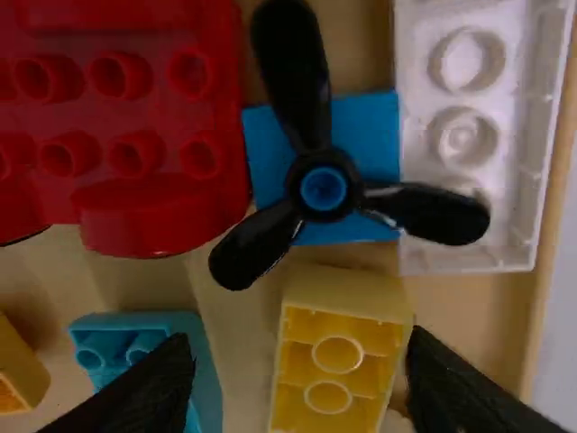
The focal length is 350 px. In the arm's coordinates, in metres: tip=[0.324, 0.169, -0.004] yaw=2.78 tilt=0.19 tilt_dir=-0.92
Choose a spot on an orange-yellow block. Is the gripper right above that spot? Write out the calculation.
Orange-yellow block: at (24, 379)
Going straight down, the gripper lands at: (298, 347)
Offset right in the image ≈ -0.088 m
Offset up in the image ≈ -0.021 m
Image right, in the arm's axes = (cos(yaw), sin(yaw)) = (cos(2.78), sin(2.78)) = (-0.935, 0.354)
Image up, in the arm's axes = (-sin(yaw), cos(yaw)) = (-0.354, -0.935)
Move = offset right × image right + offset up × image up = -0.088 × (-0.935, 0.354) + (-0.021) × (-0.354, -0.935) = (0.090, -0.012) m
New position = tip + move = (0.324, 0.169) + (0.090, -0.012) = (0.414, 0.157) m
Length of the move = √(0.090² + (-0.012)²) = 0.091 m
Lined up (within 0.02 m)? 0.091 ≥ 0.02, so no
